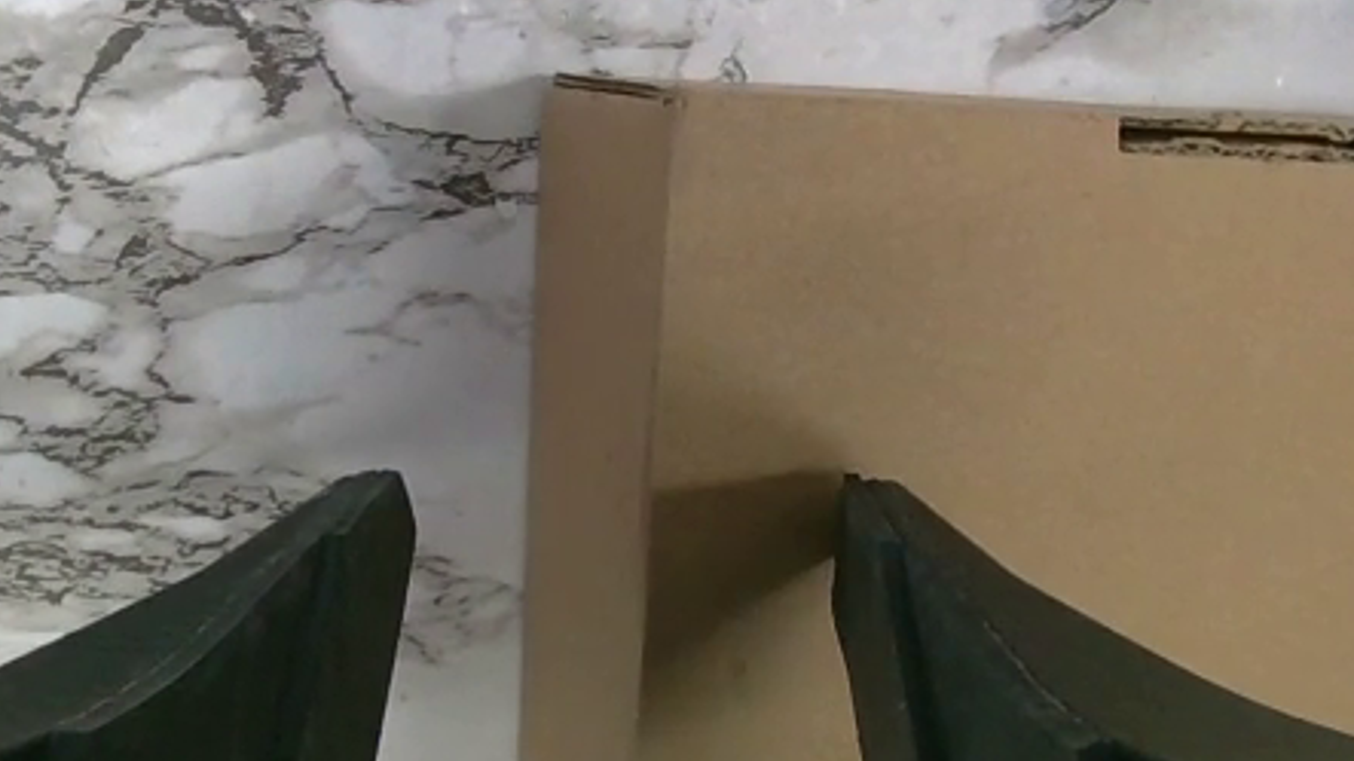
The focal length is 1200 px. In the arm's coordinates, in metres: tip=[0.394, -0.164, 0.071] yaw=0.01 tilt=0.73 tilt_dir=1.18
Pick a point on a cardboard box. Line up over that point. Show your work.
Cardboard box: at (1269, 386)
Spot straight below the gripper: (615, 502)
Offset right in the image ≈ 0.094 m
Offset up in the image ≈ 0.009 m
Image right, in the arm's axes = (cos(yaw), sin(yaw)) = (cos(0.01), sin(0.01)) = (1.000, 0.010)
Image up, in the arm's axes = (-sin(yaw), cos(yaw)) = (-0.010, 1.000)
Move = offset right · image right + offset up · image up = 0.094 · (1.000, 0.010) + 0.009 · (-0.010, 1.000) = (0.094, 0.010) m
New position = tip + move = (0.394, -0.164) + (0.094, 0.010) = (0.488, -0.154) m
Distance to move = √(0.094² + 0.010²) = 0.095 m
Lined up before the move (within 0.02 m)? 0.095 ≥ 0.02, so no
